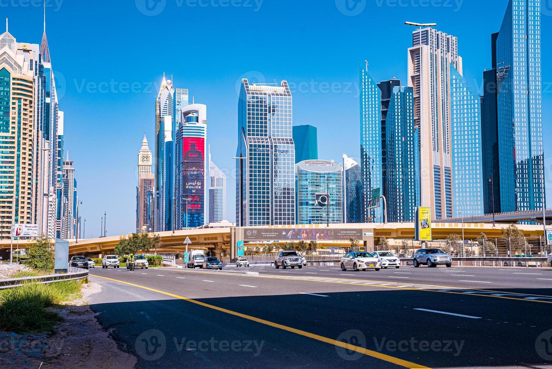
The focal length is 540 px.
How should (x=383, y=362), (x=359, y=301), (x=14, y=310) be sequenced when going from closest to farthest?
(x=383, y=362) < (x=14, y=310) < (x=359, y=301)

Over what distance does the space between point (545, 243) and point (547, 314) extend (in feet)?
173

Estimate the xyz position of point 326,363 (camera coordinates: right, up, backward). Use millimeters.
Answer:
(686, -2438, -7375)

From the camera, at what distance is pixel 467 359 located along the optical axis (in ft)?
24.1

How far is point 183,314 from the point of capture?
13.5 meters

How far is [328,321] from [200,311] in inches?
158

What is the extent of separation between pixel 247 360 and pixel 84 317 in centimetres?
744

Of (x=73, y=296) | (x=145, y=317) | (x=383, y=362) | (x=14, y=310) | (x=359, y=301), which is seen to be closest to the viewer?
(x=383, y=362)

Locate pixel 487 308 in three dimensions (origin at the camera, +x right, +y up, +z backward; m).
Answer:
(4.92, -2.89, -12.64)

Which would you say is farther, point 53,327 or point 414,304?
point 414,304

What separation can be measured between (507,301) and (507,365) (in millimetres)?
7770

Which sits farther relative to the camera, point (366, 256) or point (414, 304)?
point (366, 256)

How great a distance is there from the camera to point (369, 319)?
449 inches

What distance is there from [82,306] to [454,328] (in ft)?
37.4

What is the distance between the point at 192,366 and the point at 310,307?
23.2 feet

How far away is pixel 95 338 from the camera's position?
10.3 meters

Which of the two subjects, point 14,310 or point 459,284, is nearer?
point 14,310

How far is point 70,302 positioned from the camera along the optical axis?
1750 cm

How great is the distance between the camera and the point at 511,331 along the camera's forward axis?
932 cm

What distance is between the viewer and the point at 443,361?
24.0 feet

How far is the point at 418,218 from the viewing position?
64125mm

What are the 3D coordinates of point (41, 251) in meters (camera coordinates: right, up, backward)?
(-17.79, -5.07, -41.16)

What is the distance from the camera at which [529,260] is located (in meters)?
46.2
